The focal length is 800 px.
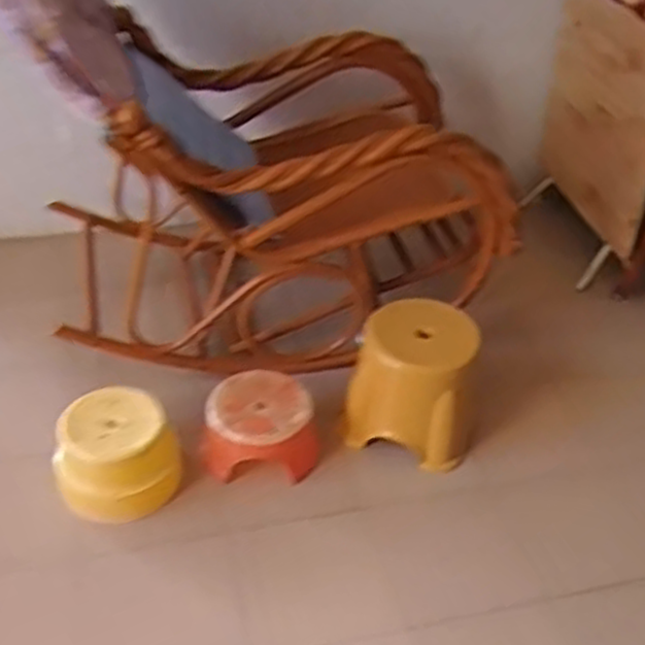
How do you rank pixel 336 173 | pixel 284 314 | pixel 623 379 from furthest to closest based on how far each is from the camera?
pixel 623 379, pixel 284 314, pixel 336 173

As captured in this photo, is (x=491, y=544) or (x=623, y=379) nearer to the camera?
(x=491, y=544)

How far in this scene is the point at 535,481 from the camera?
1.81 meters

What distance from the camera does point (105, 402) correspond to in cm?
165.5

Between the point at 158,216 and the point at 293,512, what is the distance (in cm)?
80.3

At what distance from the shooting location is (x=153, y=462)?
64.51 inches

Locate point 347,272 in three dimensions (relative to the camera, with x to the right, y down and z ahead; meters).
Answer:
(0.063, -0.121, 1.978)

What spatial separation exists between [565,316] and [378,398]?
33.70 inches

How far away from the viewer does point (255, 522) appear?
67.49 inches

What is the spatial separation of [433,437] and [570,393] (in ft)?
1.53

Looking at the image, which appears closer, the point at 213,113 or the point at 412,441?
the point at 412,441

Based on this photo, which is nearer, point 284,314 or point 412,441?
point 412,441

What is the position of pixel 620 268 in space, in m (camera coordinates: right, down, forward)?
(0.900, -0.163, 2.403)

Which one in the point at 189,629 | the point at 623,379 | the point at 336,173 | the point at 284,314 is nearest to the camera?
the point at 189,629

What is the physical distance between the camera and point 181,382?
2023mm

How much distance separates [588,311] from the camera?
2.38 m

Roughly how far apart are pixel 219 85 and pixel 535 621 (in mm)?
1480

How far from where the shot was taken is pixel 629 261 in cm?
229.8

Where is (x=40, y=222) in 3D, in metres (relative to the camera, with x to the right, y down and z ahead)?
(-0.767, -0.271, 2.257)

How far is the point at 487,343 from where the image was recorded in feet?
6.78

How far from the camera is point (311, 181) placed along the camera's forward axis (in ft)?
5.68

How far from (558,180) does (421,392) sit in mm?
1057

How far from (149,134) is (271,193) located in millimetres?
298
